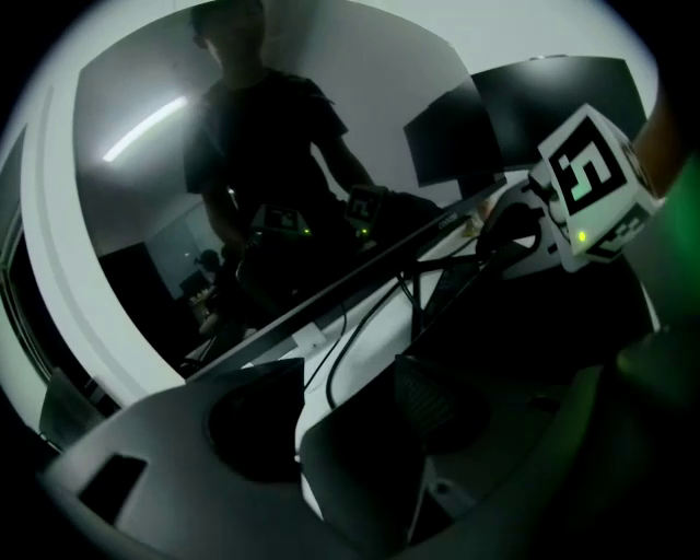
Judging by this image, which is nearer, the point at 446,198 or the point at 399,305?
the point at 446,198

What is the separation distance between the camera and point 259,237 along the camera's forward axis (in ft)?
0.32

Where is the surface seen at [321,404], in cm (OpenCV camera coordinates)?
(-3.5, 14.3, 16.2)

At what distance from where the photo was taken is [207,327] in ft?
0.30

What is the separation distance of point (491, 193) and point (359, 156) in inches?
11.63

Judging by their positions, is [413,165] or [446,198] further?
[446,198]

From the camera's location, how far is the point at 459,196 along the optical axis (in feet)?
0.61

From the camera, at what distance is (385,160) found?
12.6 centimetres

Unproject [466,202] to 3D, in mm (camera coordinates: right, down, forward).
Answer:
(166, -112, 196)

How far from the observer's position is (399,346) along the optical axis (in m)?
0.19

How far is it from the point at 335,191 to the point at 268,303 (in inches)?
3.74

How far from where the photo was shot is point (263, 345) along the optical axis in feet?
0.37

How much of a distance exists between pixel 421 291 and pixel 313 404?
0.687ft

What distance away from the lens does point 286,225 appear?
103 millimetres

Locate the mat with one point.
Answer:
[366, 482]

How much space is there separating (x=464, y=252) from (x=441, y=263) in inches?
3.84

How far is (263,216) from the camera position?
0.313 feet
